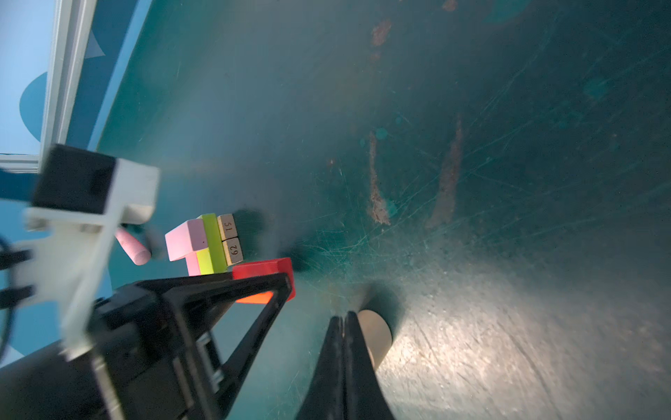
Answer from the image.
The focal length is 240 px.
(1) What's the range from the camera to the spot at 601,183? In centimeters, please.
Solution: Roughly 9.9 cm from the viewpoint.
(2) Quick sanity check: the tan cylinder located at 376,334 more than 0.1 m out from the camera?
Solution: yes
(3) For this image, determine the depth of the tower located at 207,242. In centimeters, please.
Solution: That's 23.9 cm.
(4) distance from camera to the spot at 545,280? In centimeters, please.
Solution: Its depth is about 11.1 cm.
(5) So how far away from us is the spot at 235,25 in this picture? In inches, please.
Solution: Close to 9.4 in.
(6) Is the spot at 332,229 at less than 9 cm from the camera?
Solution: no
